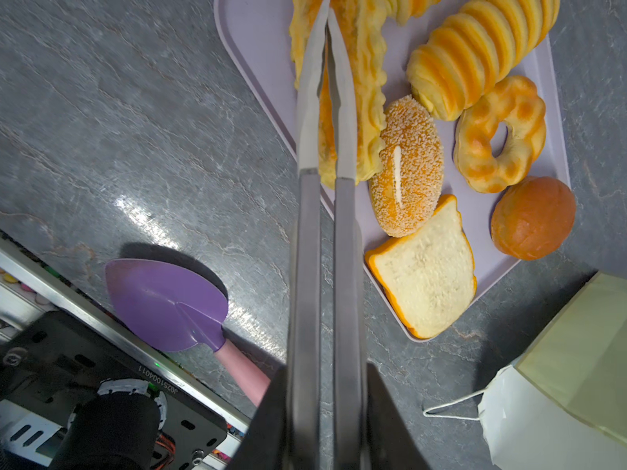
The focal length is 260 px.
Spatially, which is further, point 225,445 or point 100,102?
point 225,445

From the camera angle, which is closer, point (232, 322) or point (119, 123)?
point (119, 123)

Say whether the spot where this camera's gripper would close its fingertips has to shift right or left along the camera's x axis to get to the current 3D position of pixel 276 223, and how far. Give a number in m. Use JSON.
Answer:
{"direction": "left", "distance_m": 0.035}

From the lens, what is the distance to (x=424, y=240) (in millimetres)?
267

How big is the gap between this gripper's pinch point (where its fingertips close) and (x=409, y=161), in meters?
0.166

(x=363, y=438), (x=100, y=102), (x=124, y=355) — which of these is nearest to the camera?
(x=363, y=438)

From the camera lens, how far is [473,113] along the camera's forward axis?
0.239 metres

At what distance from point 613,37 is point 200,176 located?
0.475m

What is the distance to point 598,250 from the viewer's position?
40.4cm

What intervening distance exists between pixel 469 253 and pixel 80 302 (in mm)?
370

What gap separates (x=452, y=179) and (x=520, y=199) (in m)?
0.078

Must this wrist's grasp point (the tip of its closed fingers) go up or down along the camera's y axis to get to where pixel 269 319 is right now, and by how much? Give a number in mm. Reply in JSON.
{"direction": "down", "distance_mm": 28}

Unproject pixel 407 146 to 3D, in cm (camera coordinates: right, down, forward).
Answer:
(7.3, -6.4, 20.1)

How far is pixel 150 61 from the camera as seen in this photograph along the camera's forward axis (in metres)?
0.182

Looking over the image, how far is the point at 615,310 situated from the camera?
0.353 meters

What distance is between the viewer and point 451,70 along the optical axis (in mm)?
203

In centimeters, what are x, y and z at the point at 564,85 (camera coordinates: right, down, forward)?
(28.6, -15.9, 29.0)

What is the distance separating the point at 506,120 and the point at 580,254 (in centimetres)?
28.3

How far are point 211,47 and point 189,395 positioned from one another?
0.946 feet

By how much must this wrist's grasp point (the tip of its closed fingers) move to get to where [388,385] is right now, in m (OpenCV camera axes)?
(0.097, 0.135, 0.252)

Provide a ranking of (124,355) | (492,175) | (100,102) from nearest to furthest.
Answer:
(100,102) → (124,355) → (492,175)

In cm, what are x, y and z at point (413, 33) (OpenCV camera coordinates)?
(8.5, -16.1, 22.1)

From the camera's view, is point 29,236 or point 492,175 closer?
point 29,236

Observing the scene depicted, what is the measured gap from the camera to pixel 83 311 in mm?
216

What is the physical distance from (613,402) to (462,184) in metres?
0.289

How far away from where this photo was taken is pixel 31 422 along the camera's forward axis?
216 millimetres

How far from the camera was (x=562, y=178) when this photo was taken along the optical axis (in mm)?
316
